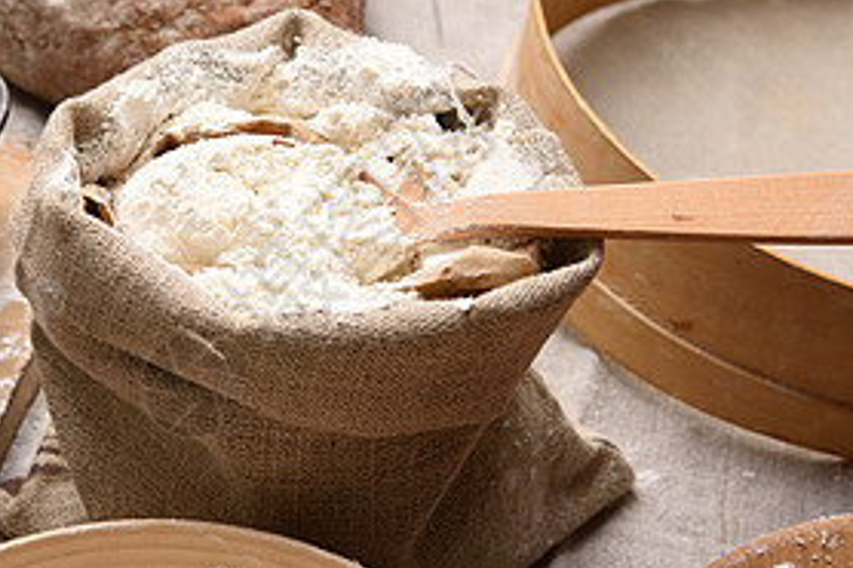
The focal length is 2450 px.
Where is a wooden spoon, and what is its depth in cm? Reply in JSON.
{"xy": [719, 213], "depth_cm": 71.4}
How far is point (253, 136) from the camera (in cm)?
74.7
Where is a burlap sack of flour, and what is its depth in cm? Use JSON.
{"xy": [302, 388], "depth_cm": 69.4}
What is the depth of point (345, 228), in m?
0.719
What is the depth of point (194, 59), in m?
0.771
